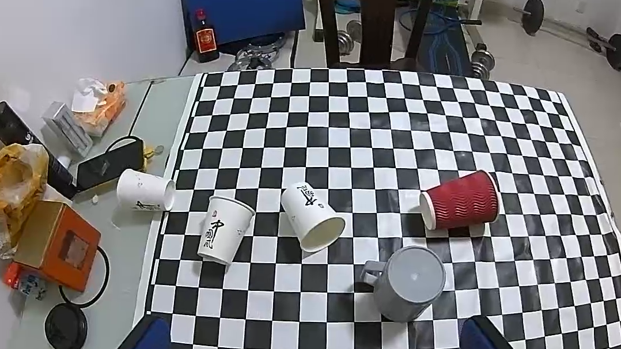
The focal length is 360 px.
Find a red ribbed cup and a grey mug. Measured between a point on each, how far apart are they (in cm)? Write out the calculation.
Red ribbed cup: pixel (461, 201), depth ≈ 49.0 cm
Grey mug: pixel (408, 282), depth ≈ 40.8 cm
Offset across the image ≈ 14.5 cm
Depth offset = 49.0 - 40.8 = 8.2 cm
Distance = sqrt(offset across the image^2 + depth offset^2) = sqrt(14.5^2 + 8.2^2) = 16.7 cm
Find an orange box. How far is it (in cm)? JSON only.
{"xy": [60, 246], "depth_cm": 45.2}
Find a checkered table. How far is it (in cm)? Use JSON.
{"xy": [368, 145], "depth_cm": 62.5}
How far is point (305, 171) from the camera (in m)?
0.605
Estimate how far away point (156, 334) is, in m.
0.098
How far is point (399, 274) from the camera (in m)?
0.414
